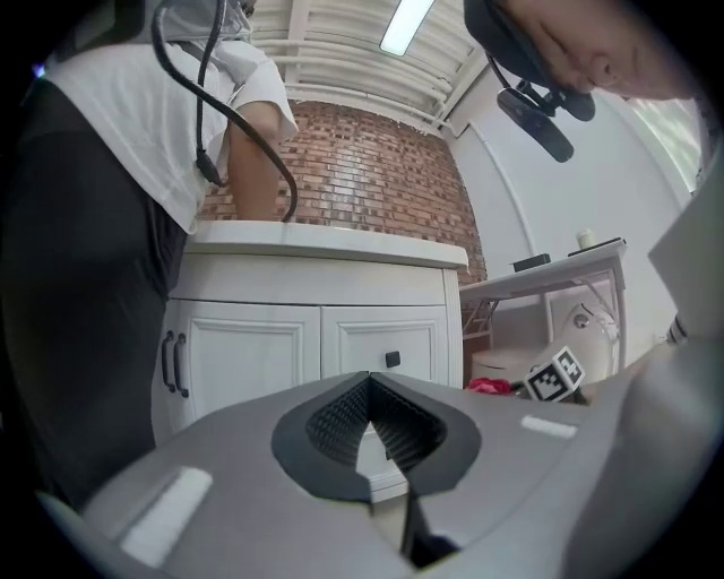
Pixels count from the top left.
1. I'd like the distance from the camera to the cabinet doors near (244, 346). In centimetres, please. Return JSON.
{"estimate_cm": 27}
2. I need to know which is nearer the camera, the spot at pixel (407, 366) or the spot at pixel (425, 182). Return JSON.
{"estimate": "spot at pixel (407, 366)"}
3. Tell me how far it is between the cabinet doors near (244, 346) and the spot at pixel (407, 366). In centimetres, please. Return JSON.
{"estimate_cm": 33}
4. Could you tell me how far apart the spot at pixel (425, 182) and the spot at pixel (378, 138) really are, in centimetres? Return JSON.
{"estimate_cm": 53}
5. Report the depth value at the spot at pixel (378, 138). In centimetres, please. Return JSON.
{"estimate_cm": 110}
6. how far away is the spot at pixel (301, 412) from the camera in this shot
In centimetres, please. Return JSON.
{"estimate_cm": 6}
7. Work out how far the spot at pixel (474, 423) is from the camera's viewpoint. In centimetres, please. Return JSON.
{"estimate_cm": 5}
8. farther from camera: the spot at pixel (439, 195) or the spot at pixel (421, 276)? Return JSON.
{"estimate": "spot at pixel (439, 195)"}
